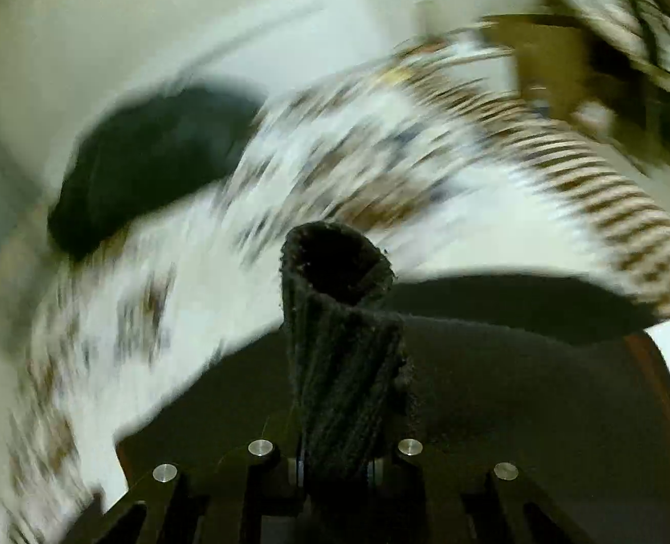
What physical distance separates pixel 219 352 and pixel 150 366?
161 mm

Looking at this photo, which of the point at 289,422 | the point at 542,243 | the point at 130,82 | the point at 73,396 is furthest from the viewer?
the point at 130,82

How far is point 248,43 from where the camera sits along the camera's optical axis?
1.160 metres

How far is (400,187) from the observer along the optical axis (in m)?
0.533

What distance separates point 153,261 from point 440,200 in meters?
0.671

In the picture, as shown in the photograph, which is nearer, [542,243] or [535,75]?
[542,243]

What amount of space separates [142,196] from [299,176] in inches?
22.02

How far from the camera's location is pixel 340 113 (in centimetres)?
90.7

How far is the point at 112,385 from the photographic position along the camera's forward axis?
0.467 m

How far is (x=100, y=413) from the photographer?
0.432 m

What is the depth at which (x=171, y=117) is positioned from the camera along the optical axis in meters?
0.900

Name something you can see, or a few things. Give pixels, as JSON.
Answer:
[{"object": "black garment", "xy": [515, 392]}]

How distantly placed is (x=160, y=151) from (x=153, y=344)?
2.194 feet

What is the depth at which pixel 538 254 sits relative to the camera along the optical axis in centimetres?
34.6

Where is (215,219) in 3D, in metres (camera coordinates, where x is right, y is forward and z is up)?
(-0.287, 0.715, 0.132)

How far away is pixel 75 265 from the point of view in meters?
0.966

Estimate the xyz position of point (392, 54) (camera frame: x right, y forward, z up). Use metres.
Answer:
(0.299, 1.365, 1.172)

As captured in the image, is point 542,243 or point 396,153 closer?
point 542,243
